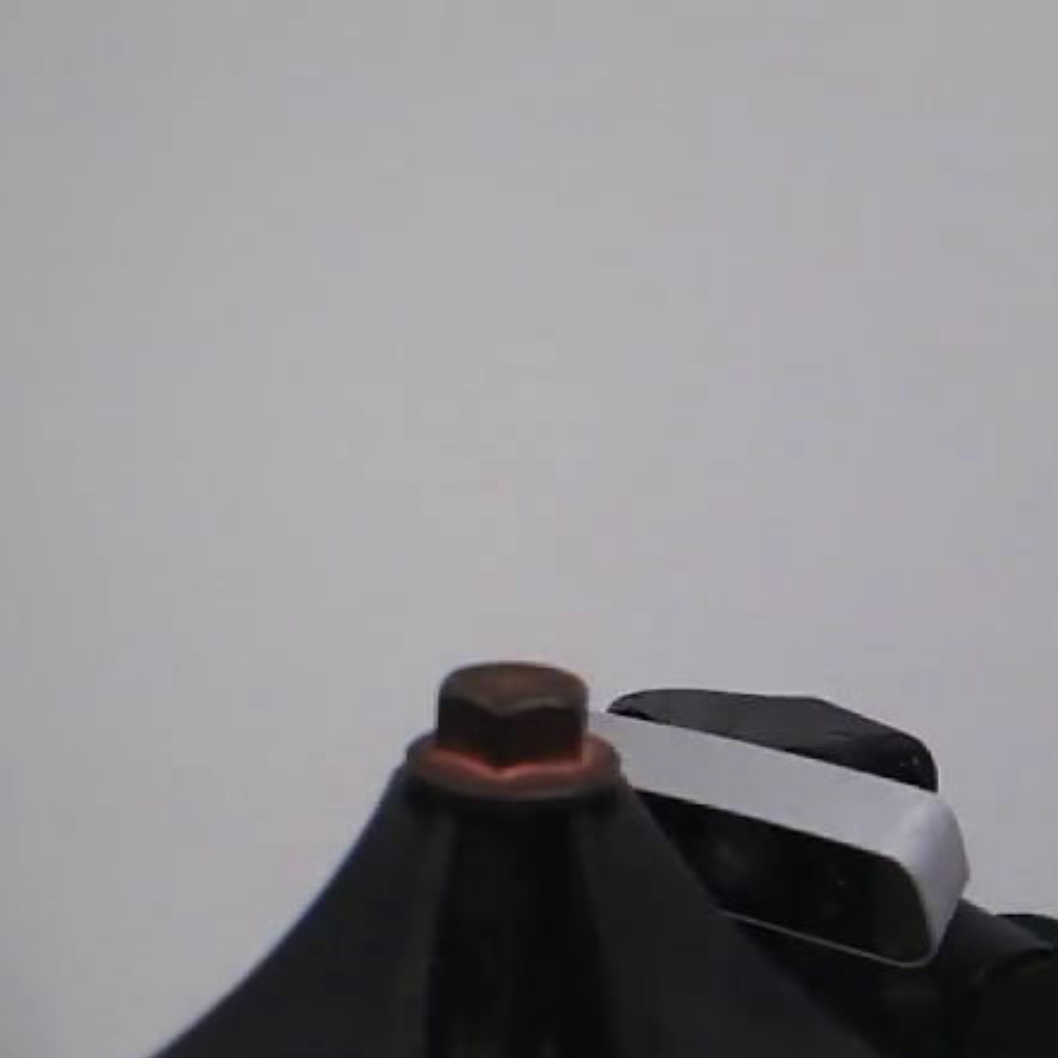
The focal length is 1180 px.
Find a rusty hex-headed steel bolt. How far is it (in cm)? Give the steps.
Pixel: (511, 714)
Endpoints: (436, 714), (587, 714)
Size in the image = 587 - 436 = 151 px
Real size: about 1.4 cm
Distance from the camera = focal length * real size / size in the image = 1180 * 1.4 / 151 = 10.9 cm
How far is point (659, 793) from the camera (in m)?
0.220
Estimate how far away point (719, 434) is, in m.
0.622
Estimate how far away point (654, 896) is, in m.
0.089
